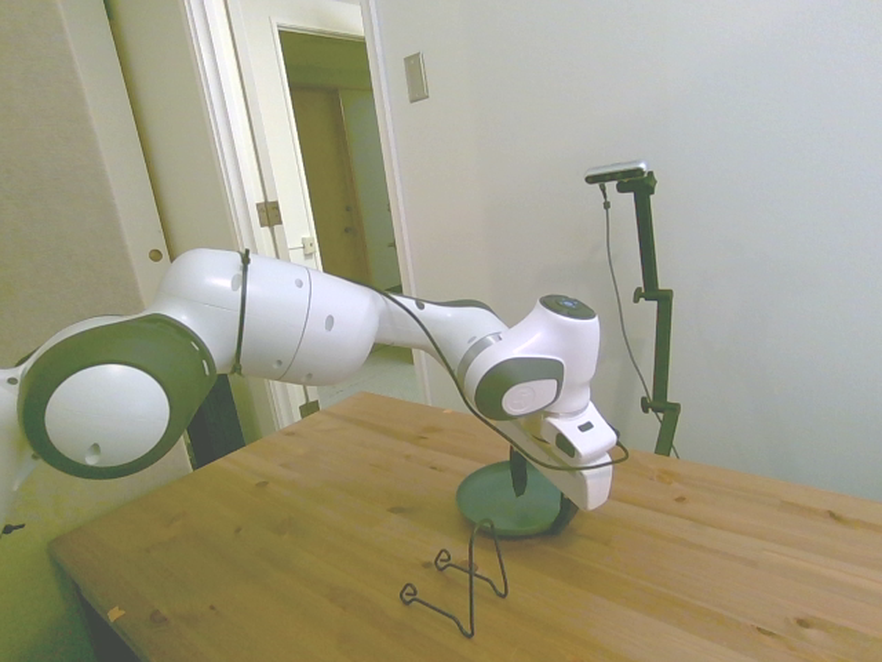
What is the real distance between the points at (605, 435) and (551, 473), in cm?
10.3
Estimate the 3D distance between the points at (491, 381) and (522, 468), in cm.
27.1
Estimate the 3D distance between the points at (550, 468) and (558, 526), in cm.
9.5
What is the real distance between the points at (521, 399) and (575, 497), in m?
0.18
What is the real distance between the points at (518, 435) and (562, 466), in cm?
8.8
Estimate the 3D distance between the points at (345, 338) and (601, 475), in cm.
37.3
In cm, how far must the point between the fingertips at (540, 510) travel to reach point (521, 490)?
4.1
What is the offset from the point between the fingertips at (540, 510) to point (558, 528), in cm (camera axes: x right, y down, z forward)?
1.6, 0.9, -4.9
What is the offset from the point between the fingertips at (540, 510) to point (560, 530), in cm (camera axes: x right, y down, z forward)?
1.8, 1.1, -4.8
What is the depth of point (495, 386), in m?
0.58
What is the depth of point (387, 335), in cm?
62.5
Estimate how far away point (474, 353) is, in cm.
61.0
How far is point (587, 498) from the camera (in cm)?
66.3
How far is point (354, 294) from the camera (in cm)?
48.9
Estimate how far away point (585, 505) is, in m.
0.67
